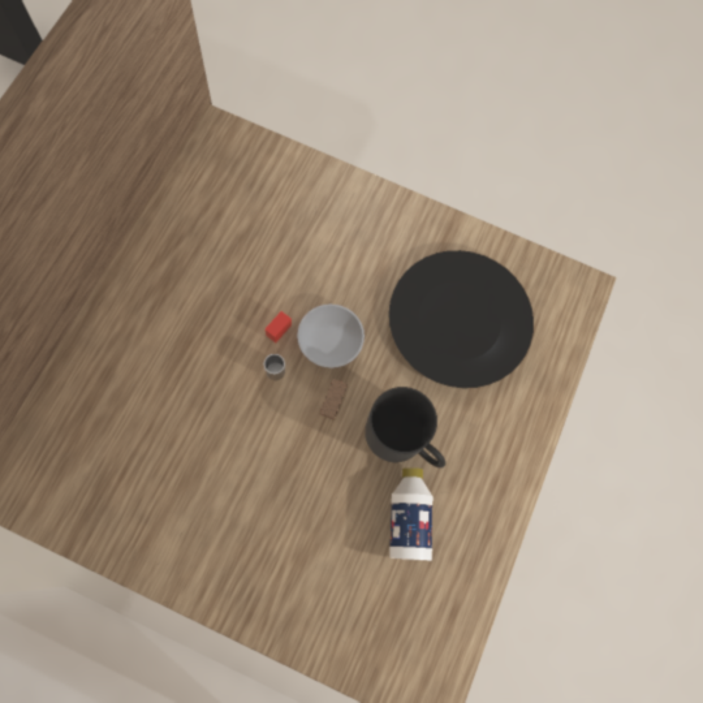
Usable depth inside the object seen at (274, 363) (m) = 0.04
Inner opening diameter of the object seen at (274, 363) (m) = 0.03
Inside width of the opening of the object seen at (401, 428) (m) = 0.09
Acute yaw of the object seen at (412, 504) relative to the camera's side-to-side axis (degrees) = 87
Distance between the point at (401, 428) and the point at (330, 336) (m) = 0.18
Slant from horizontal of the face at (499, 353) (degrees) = 17
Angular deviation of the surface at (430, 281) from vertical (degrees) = 73
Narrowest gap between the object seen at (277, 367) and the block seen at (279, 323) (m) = 0.03
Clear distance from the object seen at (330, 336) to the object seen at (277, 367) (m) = 0.03
